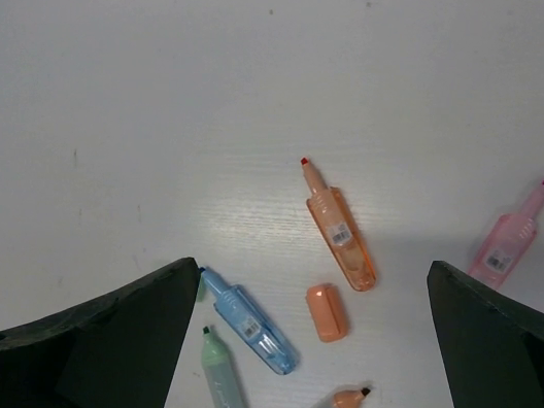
From end to end, how long is the orange highlighter near (328, 206)?
About 4.5 inches.
For my lab report, what is the width of the orange cap near (325, 304)?
About 1.0 inches.
Need depth of the orange cap near (325, 304) from the camera.
About 12.2 inches.
